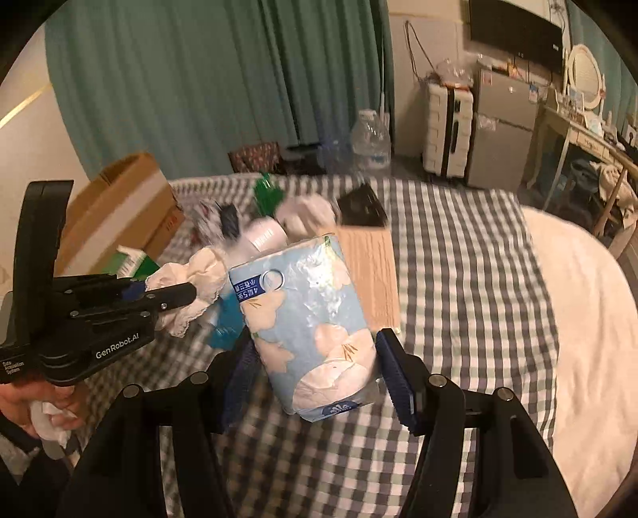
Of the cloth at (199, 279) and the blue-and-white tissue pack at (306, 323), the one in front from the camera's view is the blue-and-white tissue pack.
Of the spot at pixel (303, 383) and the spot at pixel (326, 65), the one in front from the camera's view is the spot at pixel (303, 383).
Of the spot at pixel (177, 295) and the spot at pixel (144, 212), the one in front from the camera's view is the spot at pixel (177, 295).
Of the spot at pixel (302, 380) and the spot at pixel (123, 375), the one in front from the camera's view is the spot at pixel (302, 380).
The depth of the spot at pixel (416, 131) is 1529 millimetres.
